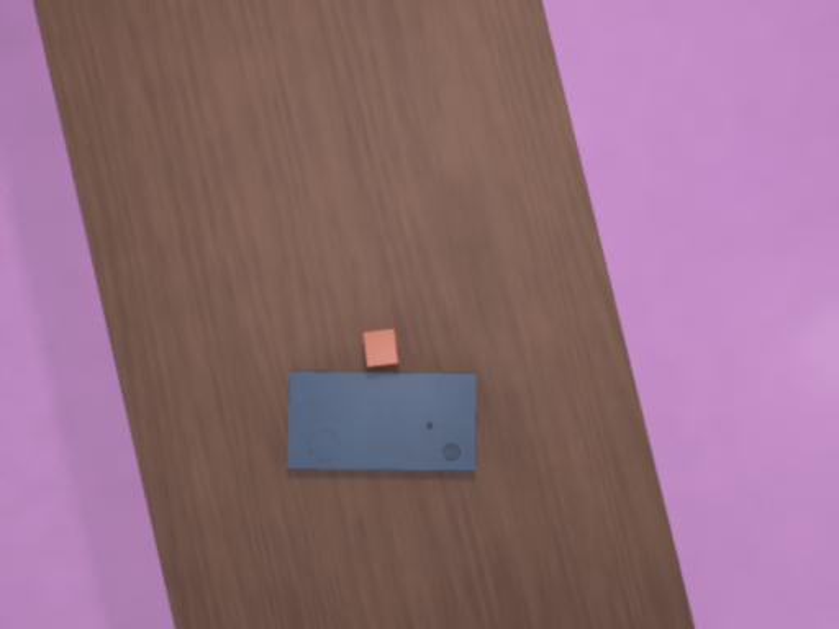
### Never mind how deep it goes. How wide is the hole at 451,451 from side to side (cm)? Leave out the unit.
2

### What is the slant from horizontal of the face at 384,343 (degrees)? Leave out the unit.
0

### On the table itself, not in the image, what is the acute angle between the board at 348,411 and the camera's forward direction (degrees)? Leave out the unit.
86

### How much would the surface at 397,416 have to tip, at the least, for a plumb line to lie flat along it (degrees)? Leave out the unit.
90

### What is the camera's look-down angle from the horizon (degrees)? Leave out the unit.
88

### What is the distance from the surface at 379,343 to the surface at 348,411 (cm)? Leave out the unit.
9

